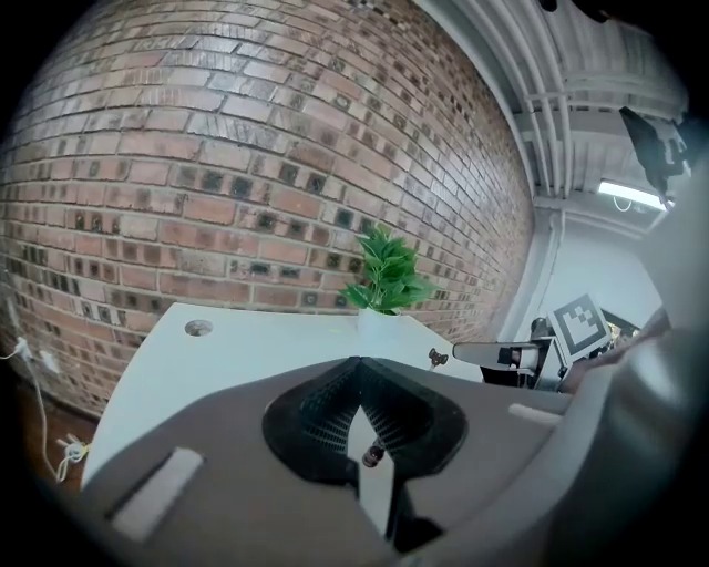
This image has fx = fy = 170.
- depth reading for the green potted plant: 39cm.
